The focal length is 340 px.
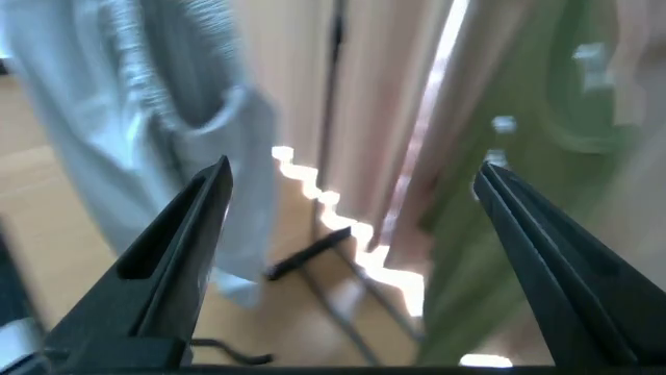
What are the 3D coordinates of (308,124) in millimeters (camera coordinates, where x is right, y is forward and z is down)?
(-82, 1236, -231)

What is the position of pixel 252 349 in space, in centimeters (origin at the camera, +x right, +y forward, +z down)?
(-23.6, 100.8, 48.4)

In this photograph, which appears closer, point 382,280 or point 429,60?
point 429,60

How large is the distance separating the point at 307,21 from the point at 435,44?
42.8 cm

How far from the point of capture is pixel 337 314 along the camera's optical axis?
1.081m

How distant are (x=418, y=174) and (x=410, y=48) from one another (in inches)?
13.01

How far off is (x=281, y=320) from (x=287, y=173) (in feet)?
2.080

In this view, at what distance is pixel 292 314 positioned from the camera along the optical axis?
107.8cm

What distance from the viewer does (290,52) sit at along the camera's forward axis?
1064 mm

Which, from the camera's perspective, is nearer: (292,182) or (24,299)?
(24,299)

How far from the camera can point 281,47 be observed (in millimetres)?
1075

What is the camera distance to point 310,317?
3.514 ft

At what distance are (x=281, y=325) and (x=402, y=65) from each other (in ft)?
2.716

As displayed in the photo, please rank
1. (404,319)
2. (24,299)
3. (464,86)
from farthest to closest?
1. (404,319)
2. (464,86)
3. (24,299)

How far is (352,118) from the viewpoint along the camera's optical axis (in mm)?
1019

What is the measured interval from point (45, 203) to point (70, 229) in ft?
0.629

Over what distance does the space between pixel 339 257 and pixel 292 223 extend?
0.230 m

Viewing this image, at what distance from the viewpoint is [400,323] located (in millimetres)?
1068

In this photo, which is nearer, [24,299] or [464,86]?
[24,299]

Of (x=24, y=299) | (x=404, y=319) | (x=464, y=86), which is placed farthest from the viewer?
(x=404, y=319)

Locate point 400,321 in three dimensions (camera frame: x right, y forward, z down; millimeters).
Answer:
(219, 1073, 424)

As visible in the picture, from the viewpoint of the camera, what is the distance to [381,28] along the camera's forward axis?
2.405 ft

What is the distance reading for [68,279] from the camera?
112.1 centimetres
